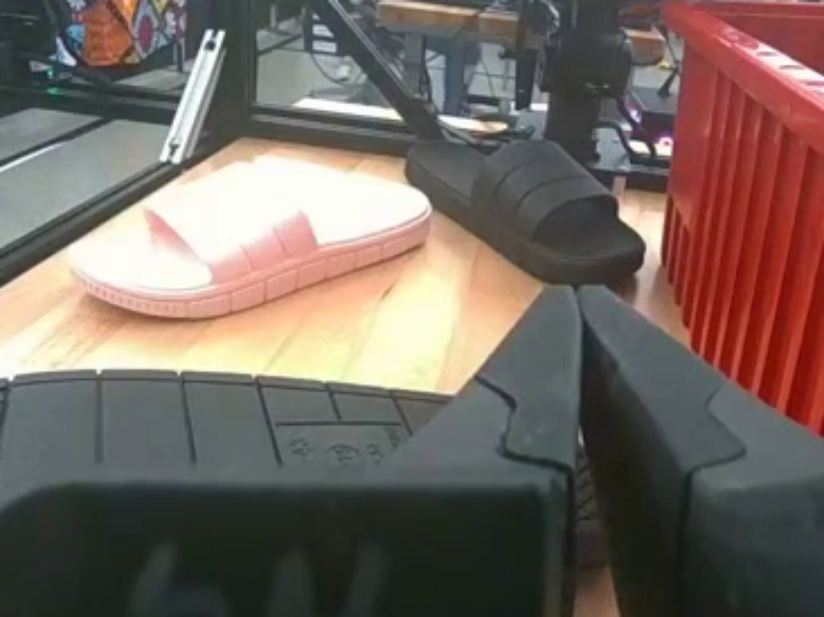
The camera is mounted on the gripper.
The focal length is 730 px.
Horizontal direction for moving the pink slide at 284,221 to the black slide at 523,197? (left/right)
(a) left
(b) right
=> (b)
Considering only width, is the black slide at 523,197 narrow enough to pass between fingers opened to 5.8 centimeters?
(a) No
(b) Yes
=> (a)
